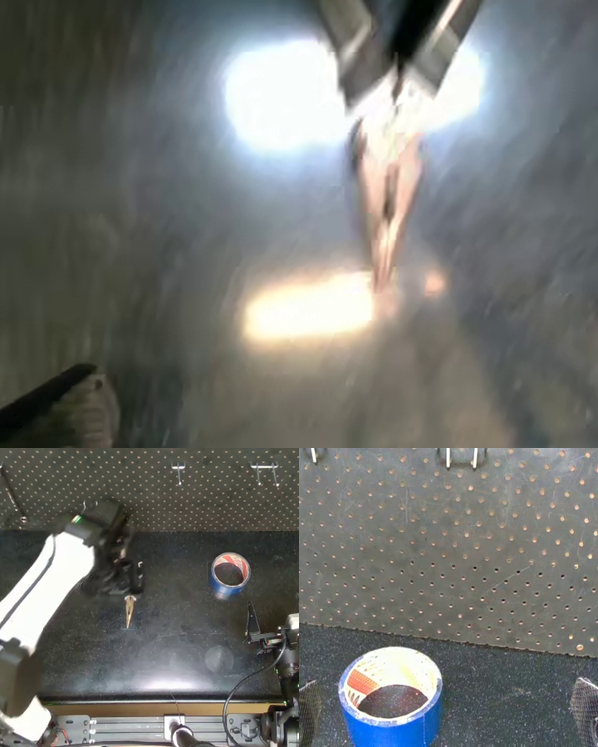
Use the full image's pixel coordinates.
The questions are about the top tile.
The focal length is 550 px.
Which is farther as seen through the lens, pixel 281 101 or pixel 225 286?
pixel 225 286

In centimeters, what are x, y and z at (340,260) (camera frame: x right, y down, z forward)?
(1.5, 1.3, 19.2)

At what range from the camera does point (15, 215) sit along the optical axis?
16.9cm

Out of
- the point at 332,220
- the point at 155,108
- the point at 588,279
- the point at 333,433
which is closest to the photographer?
the point at 155,108

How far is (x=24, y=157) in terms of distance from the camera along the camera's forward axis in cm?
16.0

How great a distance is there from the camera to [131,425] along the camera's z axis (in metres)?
0.220

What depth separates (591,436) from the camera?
0.270 m

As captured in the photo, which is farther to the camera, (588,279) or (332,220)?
(588,279)

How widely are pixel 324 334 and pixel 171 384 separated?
59 millimetres

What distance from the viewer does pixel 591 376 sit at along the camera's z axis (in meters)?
0.244

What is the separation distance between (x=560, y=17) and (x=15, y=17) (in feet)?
0.492

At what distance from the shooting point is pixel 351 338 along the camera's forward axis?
21.1cm

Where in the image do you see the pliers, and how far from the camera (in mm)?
(397, 42), 154 mm

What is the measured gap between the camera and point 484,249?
19.7 centimetres

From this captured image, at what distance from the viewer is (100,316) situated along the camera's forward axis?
191mm

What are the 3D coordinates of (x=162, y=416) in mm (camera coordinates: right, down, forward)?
(-52, 74, 220)

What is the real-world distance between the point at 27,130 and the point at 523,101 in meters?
0.147

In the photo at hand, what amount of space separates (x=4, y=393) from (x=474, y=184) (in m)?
0.178
